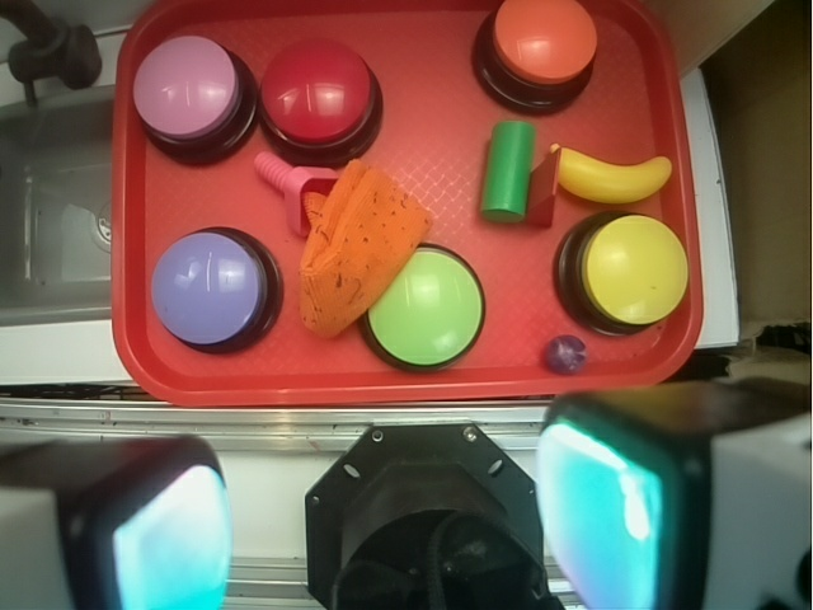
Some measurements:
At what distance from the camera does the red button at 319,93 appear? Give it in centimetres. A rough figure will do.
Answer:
26 centimetres or so.
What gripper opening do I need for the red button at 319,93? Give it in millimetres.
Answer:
The red button at 319,93: about 74 millimetres.
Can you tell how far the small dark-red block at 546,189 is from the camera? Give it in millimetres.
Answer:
Close to 259 millimetres.
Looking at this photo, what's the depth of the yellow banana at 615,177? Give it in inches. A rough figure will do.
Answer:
It's 11 inches away.
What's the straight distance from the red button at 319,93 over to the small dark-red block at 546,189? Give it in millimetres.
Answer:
Looks like 156 millimetres.
